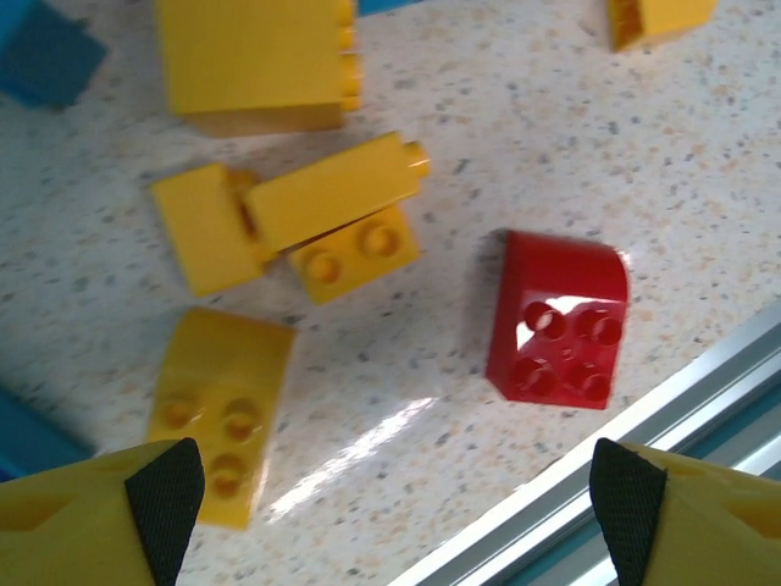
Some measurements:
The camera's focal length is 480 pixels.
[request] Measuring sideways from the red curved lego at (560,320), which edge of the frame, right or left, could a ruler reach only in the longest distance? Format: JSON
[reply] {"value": "left"}
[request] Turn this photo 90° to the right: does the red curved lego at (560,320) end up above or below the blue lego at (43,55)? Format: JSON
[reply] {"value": "below"}
